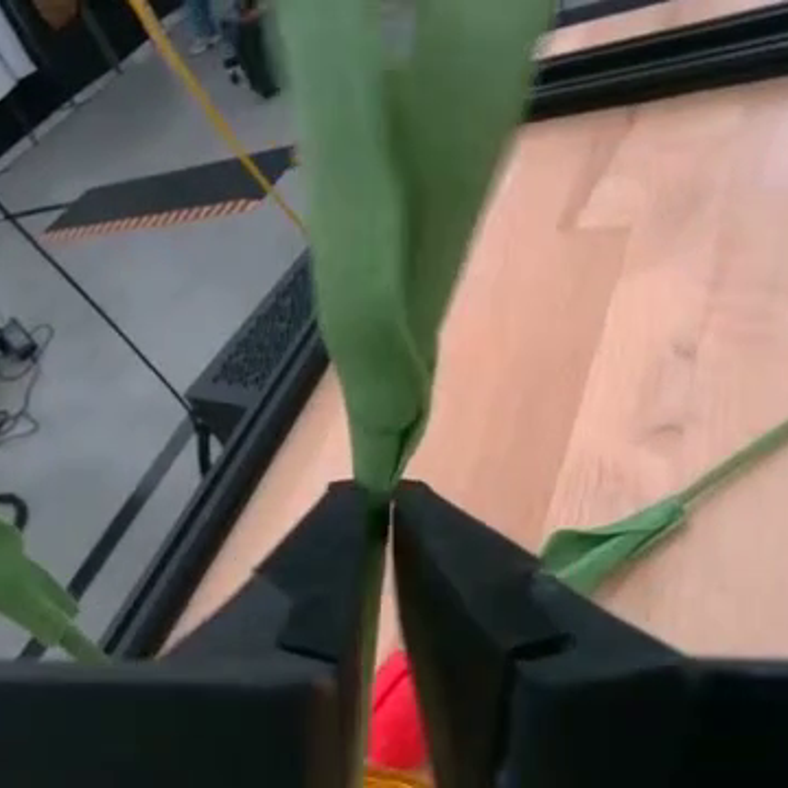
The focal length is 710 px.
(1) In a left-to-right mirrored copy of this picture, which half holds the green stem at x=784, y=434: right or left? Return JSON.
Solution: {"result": "left"}
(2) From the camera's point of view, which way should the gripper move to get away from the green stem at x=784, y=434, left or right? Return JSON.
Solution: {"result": "left"}
